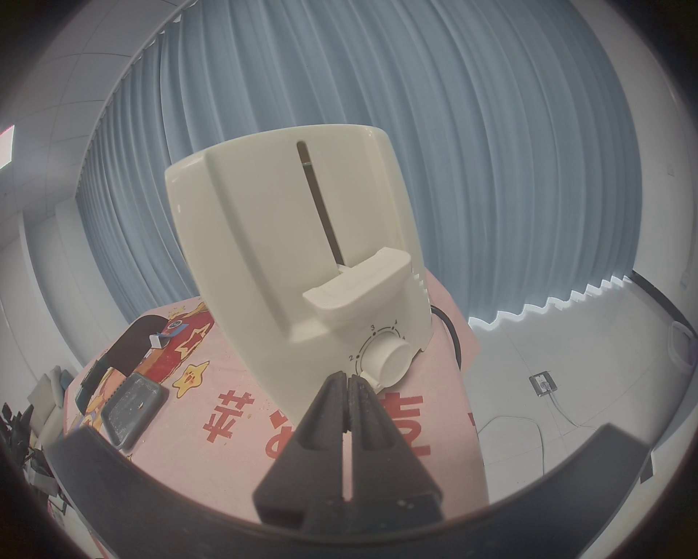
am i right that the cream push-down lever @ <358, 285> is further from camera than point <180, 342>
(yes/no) No
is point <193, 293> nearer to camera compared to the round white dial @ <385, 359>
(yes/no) No
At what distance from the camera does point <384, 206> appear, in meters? 0.093
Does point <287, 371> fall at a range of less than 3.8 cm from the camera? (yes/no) No
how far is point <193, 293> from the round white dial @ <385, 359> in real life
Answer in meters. 1.677
